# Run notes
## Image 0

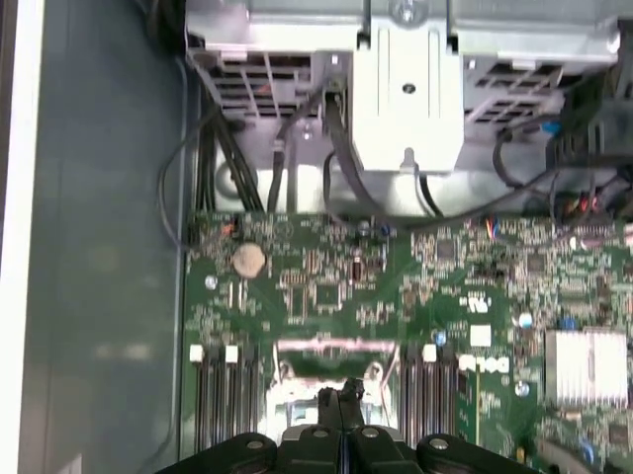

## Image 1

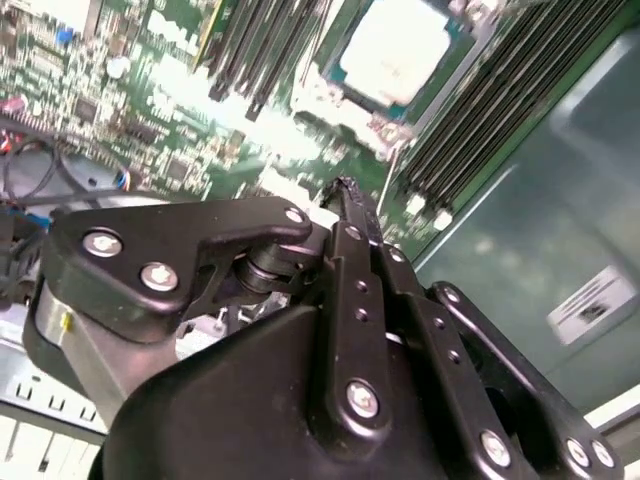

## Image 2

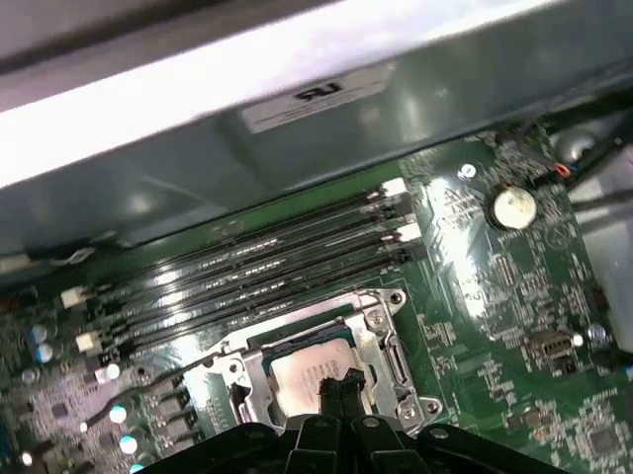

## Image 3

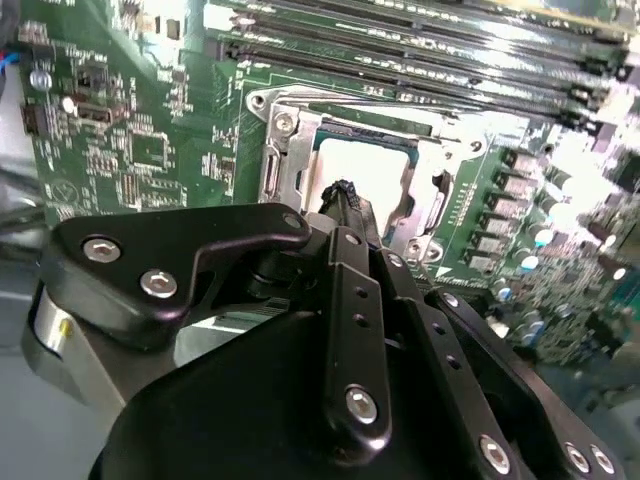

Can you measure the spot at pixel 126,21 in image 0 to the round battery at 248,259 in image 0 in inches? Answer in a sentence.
My estimate is 5.3 inches.
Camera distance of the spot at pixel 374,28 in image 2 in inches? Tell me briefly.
About 2.5 inches from the camera.
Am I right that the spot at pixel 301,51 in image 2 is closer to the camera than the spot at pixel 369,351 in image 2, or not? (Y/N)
Y
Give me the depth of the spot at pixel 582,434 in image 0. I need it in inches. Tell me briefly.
Roughly 9.6 inches.
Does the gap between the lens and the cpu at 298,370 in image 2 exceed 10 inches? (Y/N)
N
